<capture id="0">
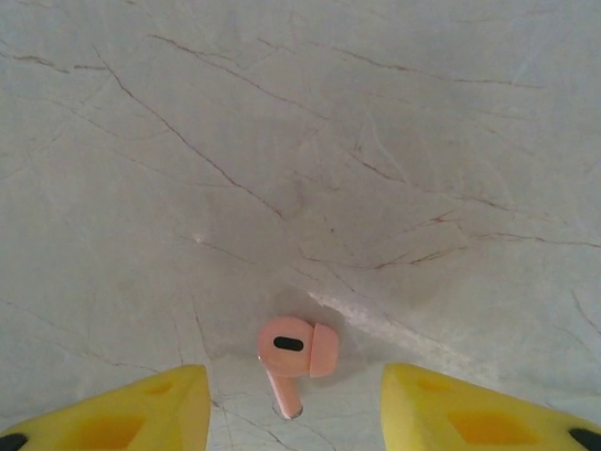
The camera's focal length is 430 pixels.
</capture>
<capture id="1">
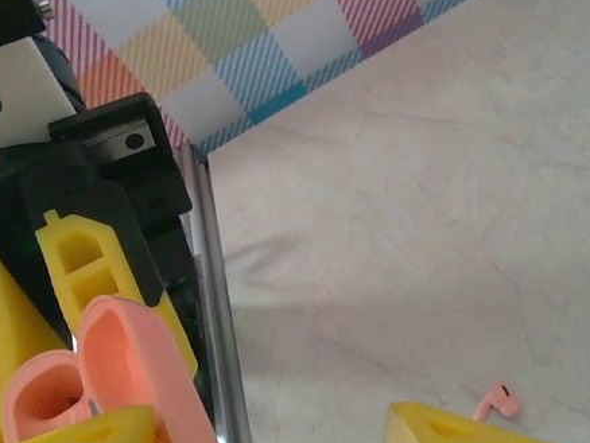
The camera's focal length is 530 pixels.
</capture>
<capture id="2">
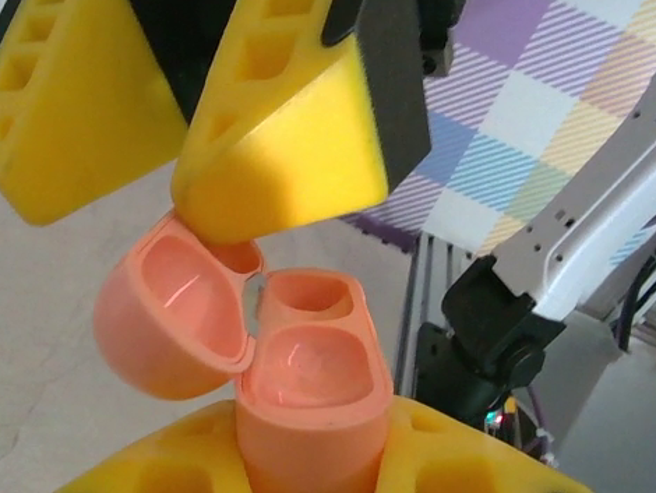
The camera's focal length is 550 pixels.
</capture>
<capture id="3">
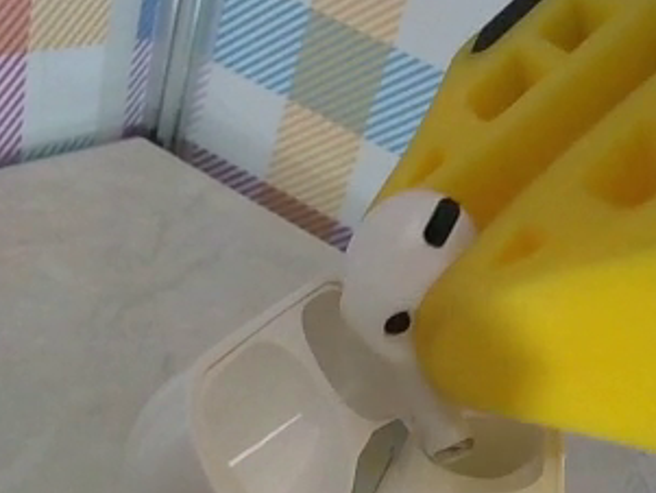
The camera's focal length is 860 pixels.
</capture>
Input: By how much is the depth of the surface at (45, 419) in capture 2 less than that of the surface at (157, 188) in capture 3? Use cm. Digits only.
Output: 42
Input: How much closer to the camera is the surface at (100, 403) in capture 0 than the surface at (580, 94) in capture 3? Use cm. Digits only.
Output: 3
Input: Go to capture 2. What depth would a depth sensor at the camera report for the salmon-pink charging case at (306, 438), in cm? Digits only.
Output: 6
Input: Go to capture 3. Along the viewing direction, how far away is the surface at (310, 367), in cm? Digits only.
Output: 9
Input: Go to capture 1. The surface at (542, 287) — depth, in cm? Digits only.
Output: 39
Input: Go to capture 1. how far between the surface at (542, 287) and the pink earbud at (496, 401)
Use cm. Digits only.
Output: 9
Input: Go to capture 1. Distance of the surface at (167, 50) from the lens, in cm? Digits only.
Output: 64
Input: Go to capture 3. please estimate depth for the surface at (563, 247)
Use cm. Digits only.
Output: 8
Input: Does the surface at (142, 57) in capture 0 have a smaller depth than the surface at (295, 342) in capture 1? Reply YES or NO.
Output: YES
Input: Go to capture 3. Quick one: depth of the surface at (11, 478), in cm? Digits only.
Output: 45
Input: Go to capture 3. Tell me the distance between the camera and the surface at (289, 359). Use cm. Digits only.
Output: 9
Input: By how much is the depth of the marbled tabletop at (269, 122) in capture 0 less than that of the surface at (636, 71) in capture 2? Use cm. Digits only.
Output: 54
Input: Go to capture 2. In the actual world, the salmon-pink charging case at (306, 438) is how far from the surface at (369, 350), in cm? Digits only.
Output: 2
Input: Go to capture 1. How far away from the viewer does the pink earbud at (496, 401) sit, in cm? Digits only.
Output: 34
